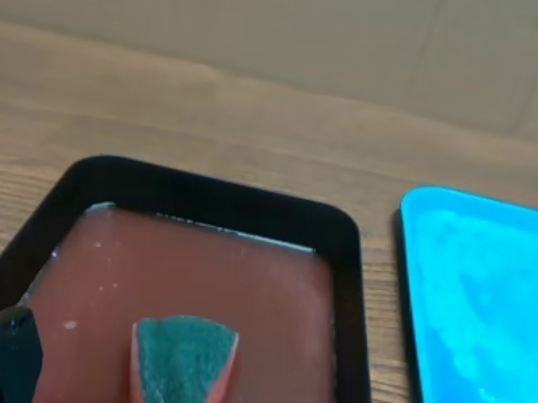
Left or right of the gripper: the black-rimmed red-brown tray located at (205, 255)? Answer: left
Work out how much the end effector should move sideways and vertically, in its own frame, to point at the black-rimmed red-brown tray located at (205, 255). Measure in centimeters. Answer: left: 5.8, down: 13.5
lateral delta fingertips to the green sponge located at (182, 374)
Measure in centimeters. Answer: left: 5.1
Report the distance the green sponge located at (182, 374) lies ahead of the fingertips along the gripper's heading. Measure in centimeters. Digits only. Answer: 9.7
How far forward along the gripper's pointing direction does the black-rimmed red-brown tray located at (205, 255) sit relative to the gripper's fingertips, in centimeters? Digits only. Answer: 20.1
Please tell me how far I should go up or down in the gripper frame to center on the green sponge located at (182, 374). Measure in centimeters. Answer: down: 12.3
